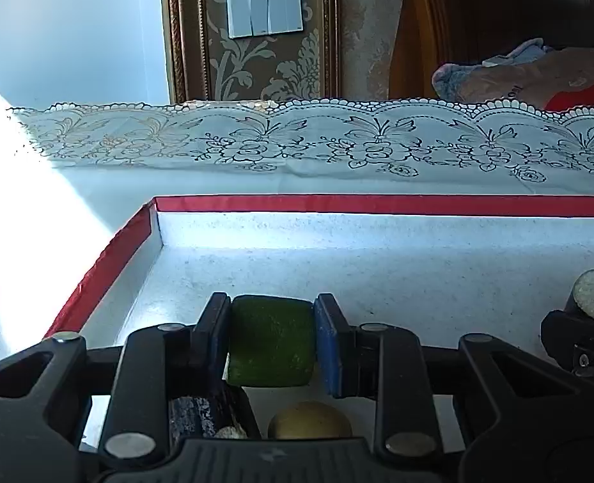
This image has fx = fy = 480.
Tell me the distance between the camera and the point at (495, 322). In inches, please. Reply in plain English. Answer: In camera coordinates, the point at (495, 322) has a depth of 9.0 inches.
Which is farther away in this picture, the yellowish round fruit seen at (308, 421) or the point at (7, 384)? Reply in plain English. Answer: Ranking the yellowish round fruit seen at (308, 421) and the point at (7, 384) by depth, the farther comes out as the yellowish round fruit seen at (308, 421).
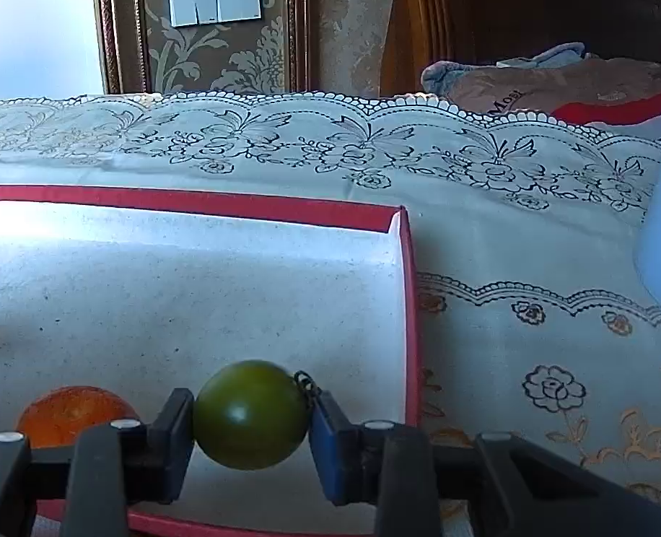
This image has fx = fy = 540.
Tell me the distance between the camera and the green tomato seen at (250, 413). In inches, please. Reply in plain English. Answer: In camera coordinates, the green tomato seen at (250, 413) has a depth of 4.9 inches.
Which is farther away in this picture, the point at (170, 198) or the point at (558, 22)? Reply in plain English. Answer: Ranking the point at (170, 198) and the point at (558, 22) by depth, the farther comes out as the point at (558, 22).
